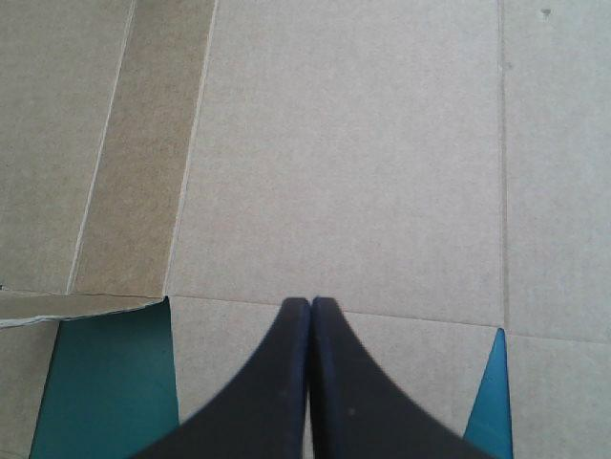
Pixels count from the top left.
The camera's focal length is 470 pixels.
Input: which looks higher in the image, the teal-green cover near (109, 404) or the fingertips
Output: The fingertips are higher in the image.
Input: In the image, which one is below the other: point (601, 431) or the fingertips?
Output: Point (601, 431) appears below the fingertips in the image.
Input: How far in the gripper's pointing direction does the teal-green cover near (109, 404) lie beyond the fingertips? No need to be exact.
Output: 5 inches in the pointing direction.
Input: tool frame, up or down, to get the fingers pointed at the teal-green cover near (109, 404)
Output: It's down.
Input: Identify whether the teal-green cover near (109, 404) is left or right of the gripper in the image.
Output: For the teal-green cover near (109, 404), it's left.
